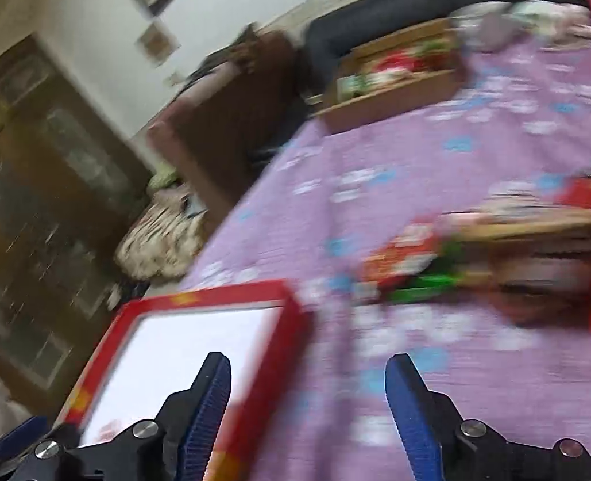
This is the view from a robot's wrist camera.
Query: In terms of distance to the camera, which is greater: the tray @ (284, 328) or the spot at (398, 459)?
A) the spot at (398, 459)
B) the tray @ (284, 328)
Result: B
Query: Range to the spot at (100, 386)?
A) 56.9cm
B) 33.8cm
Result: B
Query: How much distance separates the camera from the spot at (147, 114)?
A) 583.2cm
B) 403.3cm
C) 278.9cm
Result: C
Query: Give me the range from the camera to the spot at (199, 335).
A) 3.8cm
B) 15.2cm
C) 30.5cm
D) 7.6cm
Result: C
